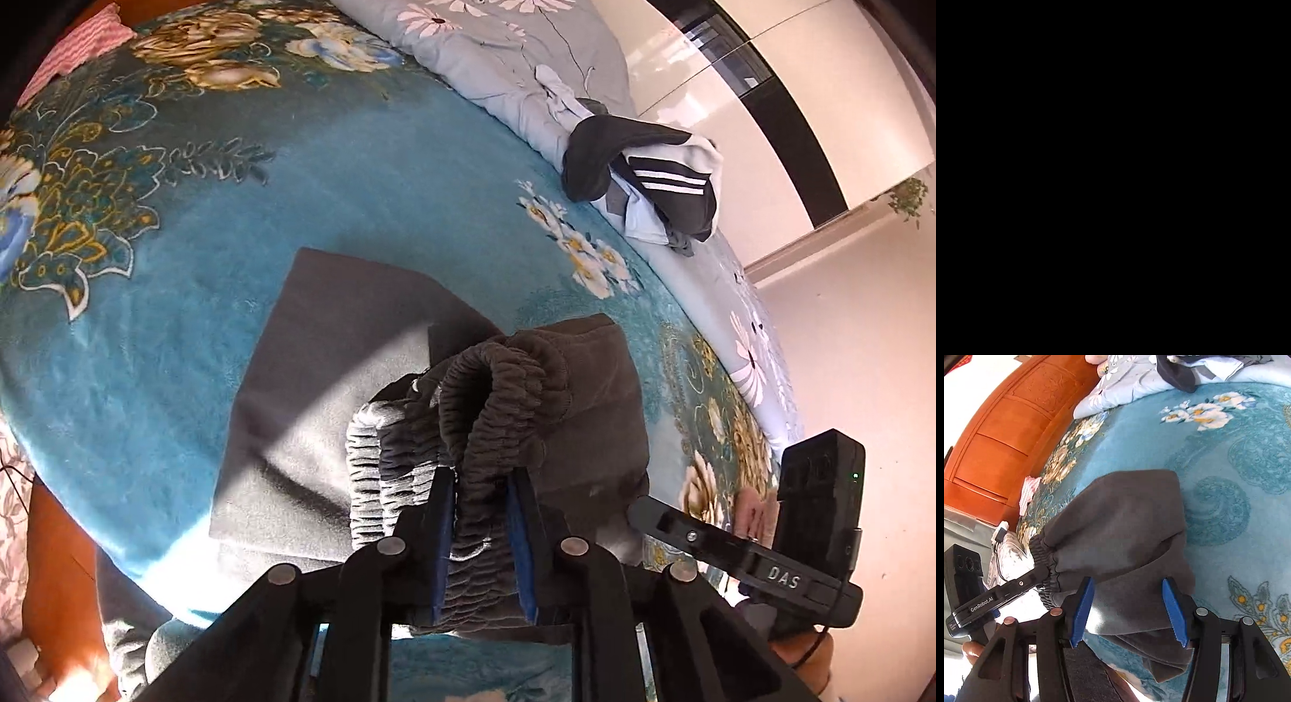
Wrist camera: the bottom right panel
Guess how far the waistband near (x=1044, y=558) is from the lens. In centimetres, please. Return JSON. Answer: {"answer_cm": 17.9}
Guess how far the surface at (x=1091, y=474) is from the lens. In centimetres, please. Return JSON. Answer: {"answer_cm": 39.0}
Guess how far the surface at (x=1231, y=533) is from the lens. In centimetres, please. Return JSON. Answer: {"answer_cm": 14.3}
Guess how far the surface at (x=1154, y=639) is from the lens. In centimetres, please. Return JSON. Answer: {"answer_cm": 11.9}
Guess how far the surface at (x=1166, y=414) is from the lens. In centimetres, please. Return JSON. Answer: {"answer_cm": 28.6}
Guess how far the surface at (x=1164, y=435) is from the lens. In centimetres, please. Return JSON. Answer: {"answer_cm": 26.5}
